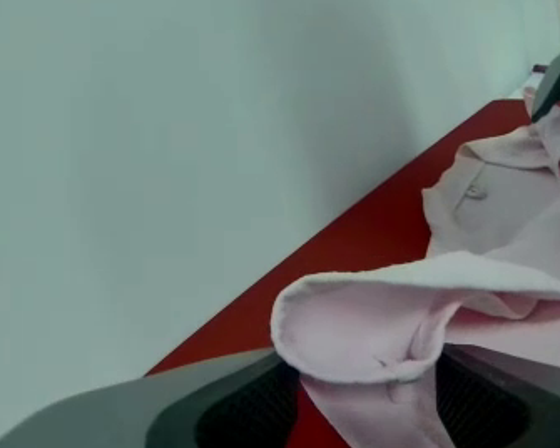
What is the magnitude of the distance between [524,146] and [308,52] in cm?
32.4

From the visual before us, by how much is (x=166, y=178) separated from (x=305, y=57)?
19.7cm

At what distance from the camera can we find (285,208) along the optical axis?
29.4cm

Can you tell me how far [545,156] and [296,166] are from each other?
1.071 ft

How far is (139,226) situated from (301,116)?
200 mm

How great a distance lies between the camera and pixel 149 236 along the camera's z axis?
23.6 centimetres

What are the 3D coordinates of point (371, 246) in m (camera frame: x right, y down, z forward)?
(0.095, 0.024, 0.251)

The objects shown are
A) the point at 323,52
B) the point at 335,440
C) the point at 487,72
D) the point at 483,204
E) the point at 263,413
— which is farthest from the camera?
the point at 487,72

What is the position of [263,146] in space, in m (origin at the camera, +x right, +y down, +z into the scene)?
(-0.020, -0.081, 0.268)

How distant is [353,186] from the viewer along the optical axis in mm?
334

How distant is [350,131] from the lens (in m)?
0.313

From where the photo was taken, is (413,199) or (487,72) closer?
(413,199)

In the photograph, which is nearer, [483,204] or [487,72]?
[483,204]

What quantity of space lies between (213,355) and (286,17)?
353 mm

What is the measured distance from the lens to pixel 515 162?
8.94 inches

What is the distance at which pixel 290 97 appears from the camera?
10.57 inches

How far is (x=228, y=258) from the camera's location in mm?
274

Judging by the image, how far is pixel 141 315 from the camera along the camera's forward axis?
0.242 metres

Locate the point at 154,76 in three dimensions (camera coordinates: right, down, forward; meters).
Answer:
(-0.117, -0.126, 0.209)

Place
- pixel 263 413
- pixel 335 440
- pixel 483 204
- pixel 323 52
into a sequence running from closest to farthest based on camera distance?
pixel 263 413 < pixel 335 440 < pixel 483 204 < pixel 323 52

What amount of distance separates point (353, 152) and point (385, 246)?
0.478 ft

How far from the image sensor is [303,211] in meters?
0.305

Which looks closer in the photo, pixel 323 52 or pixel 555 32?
pixel 323 52
